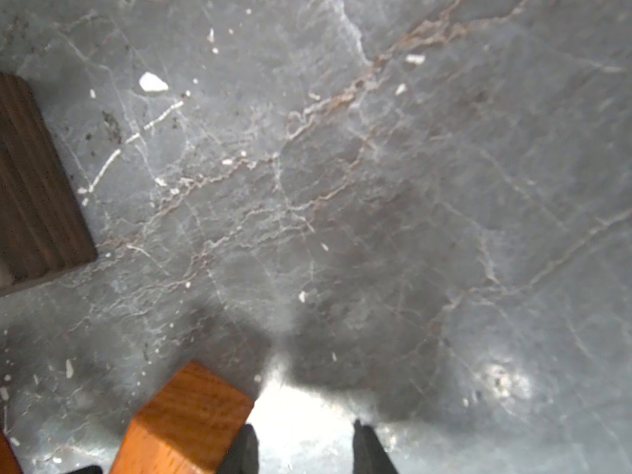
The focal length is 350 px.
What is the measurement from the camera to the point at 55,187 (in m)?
0.111

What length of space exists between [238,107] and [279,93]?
12 mm

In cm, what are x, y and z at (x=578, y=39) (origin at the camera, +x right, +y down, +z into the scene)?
(6.1, -4.2, 8.1)

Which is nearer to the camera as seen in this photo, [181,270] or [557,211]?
[557,211]

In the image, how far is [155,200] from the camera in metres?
0.110

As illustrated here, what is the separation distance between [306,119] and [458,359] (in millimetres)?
76

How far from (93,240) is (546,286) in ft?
0.456

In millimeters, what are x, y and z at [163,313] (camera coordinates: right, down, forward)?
(-52, 24, 116)

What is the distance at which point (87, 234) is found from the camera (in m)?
0.116

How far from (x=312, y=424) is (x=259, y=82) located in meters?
0.099

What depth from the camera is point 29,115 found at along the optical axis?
0.359ft

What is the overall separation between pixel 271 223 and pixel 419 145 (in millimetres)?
46

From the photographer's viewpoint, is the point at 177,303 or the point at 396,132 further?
the point at 177,303

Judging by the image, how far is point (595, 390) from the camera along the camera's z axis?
9.2cm

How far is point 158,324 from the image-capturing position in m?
0.117

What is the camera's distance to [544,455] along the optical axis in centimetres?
9.7

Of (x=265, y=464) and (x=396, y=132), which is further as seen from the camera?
(x=265, y=464)

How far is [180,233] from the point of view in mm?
110

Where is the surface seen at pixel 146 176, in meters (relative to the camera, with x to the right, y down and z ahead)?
(-0.054, -0.018, 0.109)

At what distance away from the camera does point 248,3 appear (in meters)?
0.095

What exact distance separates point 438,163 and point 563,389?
0.218ft
